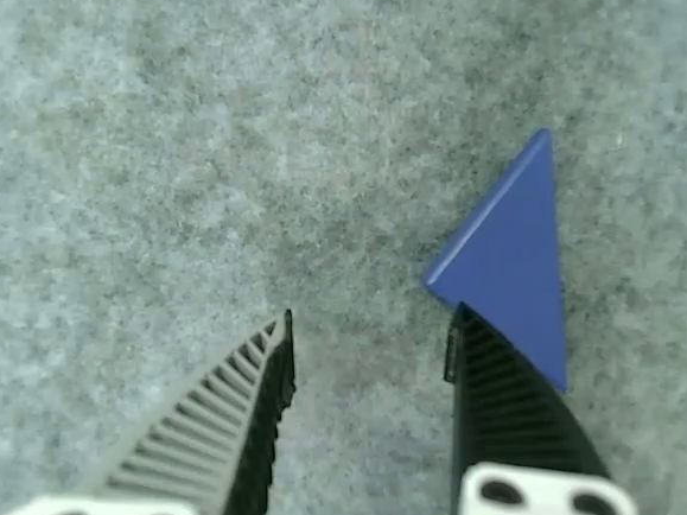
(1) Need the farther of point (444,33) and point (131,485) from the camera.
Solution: point (444,33)
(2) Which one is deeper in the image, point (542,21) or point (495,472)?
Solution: point (542,21)
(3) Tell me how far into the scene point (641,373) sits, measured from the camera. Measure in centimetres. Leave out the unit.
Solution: 14.9
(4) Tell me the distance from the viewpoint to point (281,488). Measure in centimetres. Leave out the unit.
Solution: 14.4
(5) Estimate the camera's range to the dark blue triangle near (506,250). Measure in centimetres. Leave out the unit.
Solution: 13.3
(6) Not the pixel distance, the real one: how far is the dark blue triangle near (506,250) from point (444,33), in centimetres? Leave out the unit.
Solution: 5.6
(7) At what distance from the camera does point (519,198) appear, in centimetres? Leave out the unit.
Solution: 13.1
